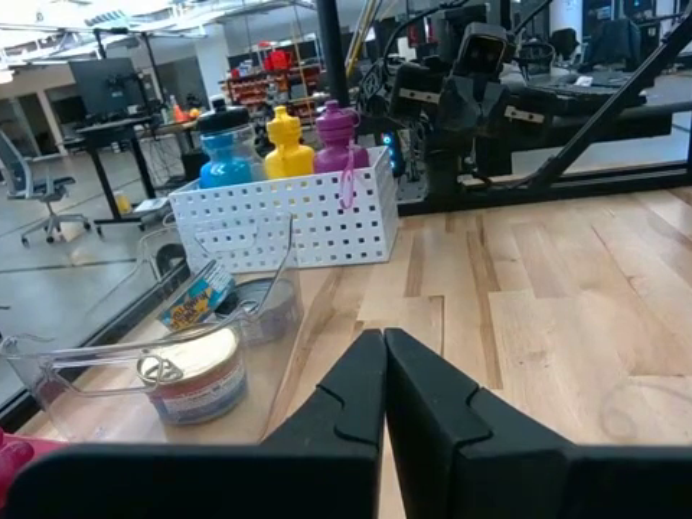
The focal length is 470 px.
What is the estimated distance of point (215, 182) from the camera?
0.63m

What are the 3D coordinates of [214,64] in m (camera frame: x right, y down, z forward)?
(-1.372, -2.027, 4.827)

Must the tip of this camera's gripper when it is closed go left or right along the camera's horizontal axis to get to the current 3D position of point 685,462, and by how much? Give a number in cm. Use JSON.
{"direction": "right", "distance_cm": 1.6}

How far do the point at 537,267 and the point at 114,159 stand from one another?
5.56m

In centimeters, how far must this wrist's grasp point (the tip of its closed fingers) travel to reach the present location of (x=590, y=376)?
29.0

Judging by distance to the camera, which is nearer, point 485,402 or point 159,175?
point 485,402

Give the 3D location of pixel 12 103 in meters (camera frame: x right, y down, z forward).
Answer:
(-3.525, -1.651, 4.854)

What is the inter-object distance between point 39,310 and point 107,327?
303.1 cm

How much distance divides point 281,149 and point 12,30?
5684 millimetres

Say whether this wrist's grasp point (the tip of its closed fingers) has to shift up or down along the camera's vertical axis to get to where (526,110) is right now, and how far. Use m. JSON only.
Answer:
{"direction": "up", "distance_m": 0.194}

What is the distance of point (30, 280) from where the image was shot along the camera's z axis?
3.57 metres

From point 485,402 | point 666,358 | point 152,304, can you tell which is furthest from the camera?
point 152,304

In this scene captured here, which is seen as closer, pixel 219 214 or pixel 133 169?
pixel 219 214

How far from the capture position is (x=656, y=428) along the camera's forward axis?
285 millimetres

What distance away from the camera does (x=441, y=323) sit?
0.44m

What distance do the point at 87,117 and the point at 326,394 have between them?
4835 mm

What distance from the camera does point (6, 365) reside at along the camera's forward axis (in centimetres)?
240.3

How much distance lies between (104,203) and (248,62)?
211.4cm

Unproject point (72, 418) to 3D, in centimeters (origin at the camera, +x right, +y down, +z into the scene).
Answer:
(-23.7, 13.8, 39.8)

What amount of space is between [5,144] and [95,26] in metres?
1.50

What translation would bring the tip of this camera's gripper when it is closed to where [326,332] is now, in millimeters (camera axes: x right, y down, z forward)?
(-29, 52, 353)

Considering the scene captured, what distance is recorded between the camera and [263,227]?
2.005ft

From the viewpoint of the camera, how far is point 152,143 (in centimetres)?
509.2

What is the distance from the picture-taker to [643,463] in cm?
3.5

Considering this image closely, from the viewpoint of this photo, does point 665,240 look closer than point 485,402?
No

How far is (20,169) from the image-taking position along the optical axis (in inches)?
184.52

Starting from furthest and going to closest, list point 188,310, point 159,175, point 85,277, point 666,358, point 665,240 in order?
1. point 159,175
2. point 85,277
3. point 665,240
4. point 188,310
5. point 666,358
